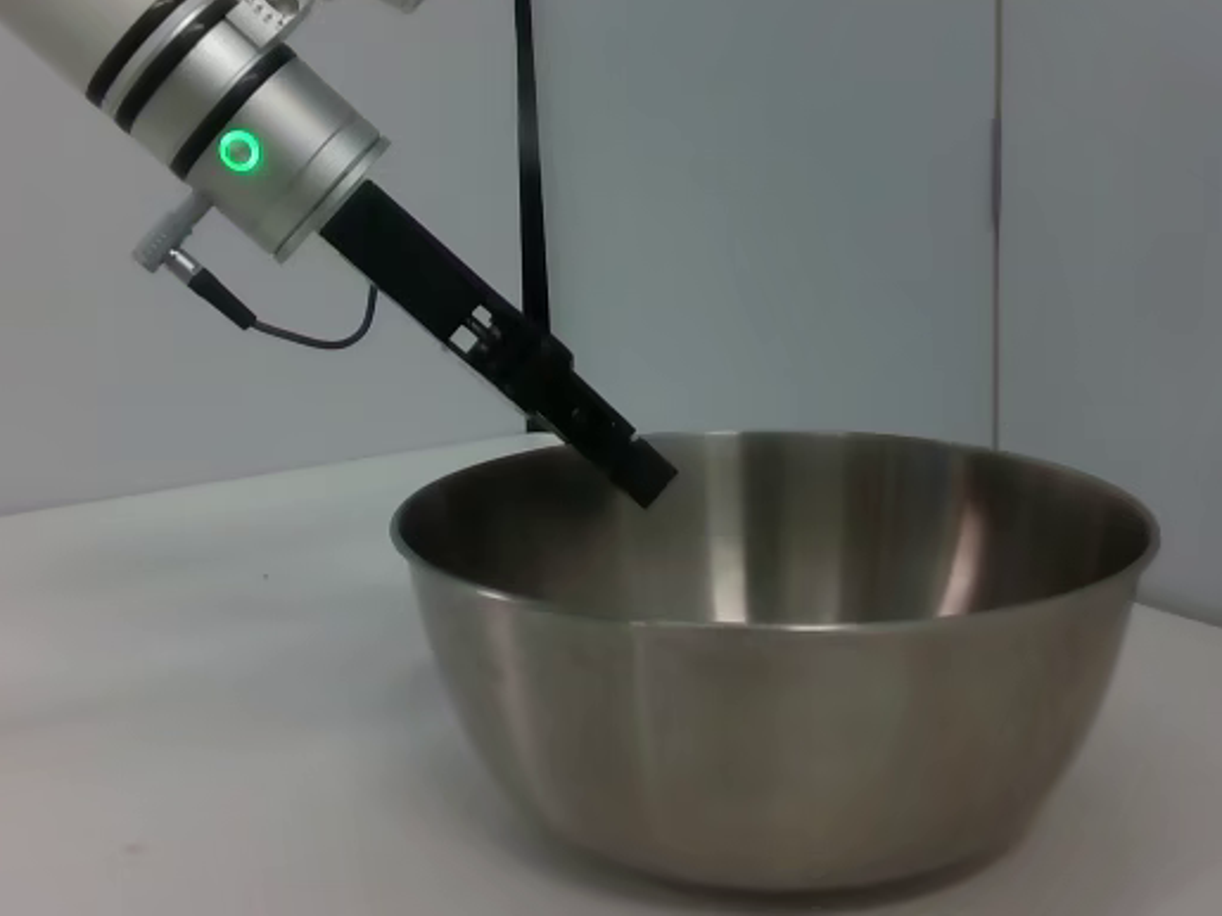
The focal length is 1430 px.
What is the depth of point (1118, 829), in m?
0.421
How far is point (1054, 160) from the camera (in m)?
0.612
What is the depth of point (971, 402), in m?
0.667
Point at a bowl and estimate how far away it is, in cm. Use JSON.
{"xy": [767, 705], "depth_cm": 34.7}
